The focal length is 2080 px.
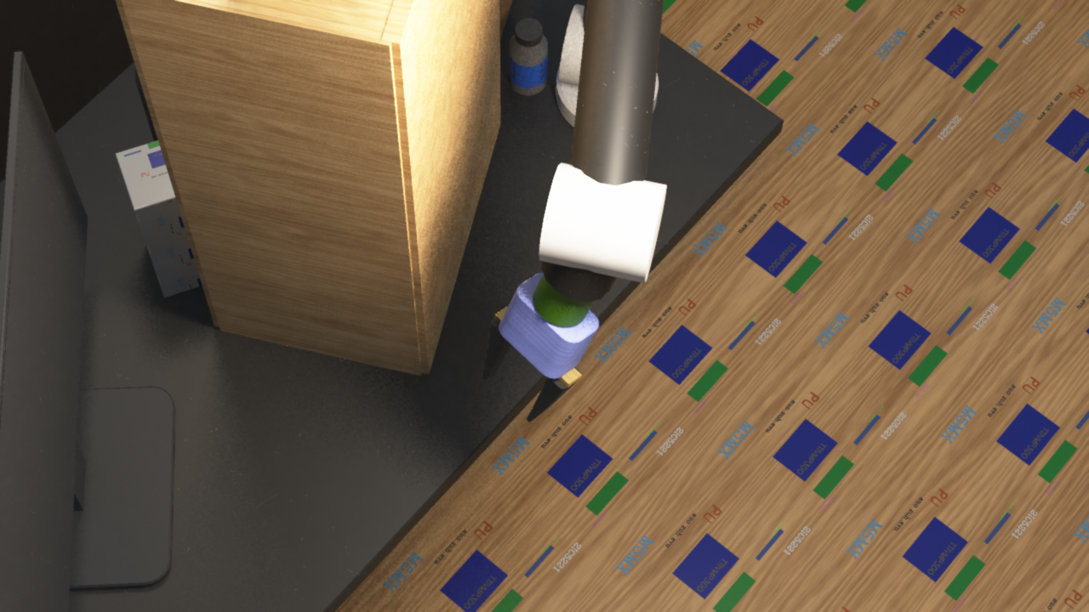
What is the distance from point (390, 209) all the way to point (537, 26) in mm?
479

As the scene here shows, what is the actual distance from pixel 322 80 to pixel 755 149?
77.0cm

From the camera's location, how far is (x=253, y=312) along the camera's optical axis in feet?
7.141

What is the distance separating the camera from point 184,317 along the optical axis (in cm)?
224.9

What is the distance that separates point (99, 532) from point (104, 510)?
0.024 m

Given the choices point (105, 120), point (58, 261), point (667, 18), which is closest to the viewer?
point (58, 261)

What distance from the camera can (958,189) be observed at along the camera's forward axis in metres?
3.023

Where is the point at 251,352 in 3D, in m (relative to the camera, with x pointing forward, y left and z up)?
(2.232, 0.315, -0.050)

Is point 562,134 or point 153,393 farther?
point 562,134

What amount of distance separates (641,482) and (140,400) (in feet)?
2.786

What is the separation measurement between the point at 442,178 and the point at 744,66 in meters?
1.187

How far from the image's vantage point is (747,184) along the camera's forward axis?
3.021 m

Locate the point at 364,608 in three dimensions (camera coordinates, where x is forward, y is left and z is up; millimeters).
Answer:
(2738, 237, -399)

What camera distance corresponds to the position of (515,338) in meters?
1.935

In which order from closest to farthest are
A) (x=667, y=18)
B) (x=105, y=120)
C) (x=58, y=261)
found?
(x=58, y=261) < (x=105, y=120) < (x=667, y=18)

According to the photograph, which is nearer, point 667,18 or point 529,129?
point 529,129

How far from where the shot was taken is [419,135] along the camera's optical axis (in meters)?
1.825

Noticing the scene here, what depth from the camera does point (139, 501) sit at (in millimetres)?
2147

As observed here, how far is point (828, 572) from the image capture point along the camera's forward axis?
276.9cm

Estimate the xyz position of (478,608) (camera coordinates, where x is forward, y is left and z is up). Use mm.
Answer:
(2740, 87, -399)

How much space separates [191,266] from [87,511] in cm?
28.2

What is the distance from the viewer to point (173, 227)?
213.4 cm

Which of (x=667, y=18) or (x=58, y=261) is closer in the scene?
(x=58, y=261)
